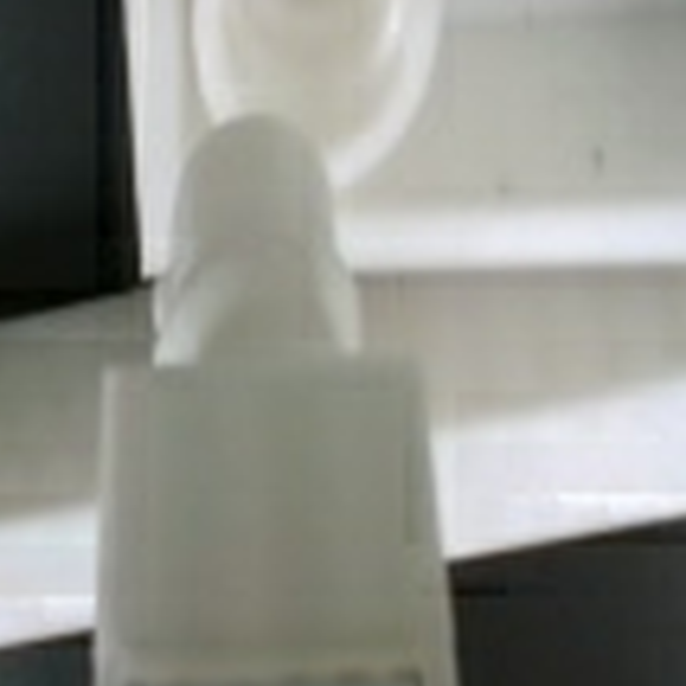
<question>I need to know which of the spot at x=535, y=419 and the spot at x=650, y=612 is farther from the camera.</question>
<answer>Looks like the spot at x=650, y=612.</answer>
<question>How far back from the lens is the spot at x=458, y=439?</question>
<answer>About 7 inches from the camera.</answer>
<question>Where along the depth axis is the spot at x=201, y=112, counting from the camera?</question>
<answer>Around 6 inches.</answer>
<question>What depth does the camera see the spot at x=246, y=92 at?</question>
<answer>Its depth is about 6 inches.</answer>
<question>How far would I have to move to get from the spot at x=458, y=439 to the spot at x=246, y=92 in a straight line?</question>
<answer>Around 2 inches.</answer>
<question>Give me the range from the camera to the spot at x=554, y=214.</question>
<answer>The depth is 6 inches.</answer>
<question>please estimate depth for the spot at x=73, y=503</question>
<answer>About 7 inches.</answer>
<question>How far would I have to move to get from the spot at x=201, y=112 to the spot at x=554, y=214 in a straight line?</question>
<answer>It's about 2 inches.</answer>
